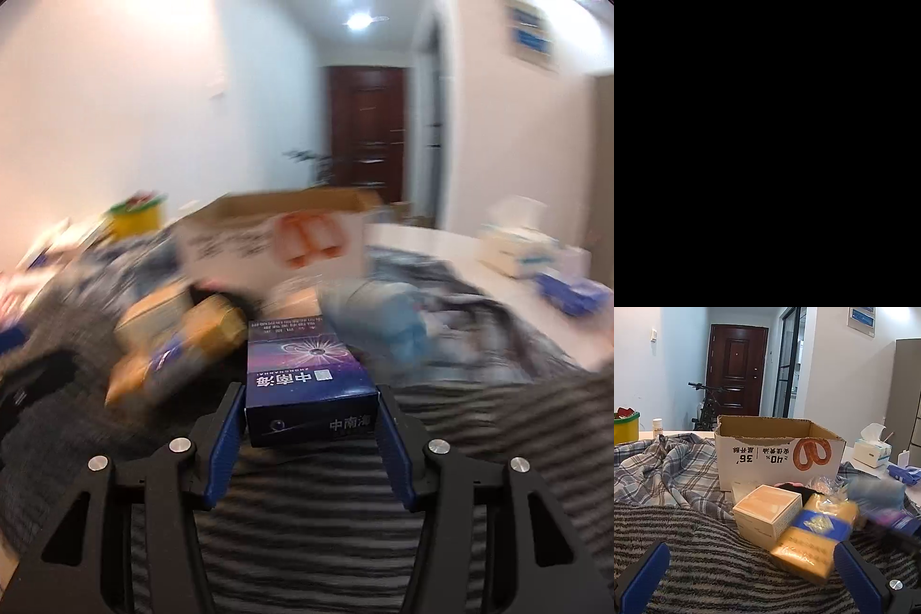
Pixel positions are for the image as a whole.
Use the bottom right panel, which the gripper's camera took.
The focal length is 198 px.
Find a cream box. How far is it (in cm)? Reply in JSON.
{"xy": [768, 515], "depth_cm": 17.4}
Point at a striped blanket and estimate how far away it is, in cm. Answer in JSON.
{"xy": [688, 557], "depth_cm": 14.4}
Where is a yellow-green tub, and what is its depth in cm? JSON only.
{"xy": [616, 428], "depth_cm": 41.0}
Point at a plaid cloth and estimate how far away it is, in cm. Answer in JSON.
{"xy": [650, 469], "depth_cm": 33.4}
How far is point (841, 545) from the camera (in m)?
0.099
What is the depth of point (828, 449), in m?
0.305
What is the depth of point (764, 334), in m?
3.267
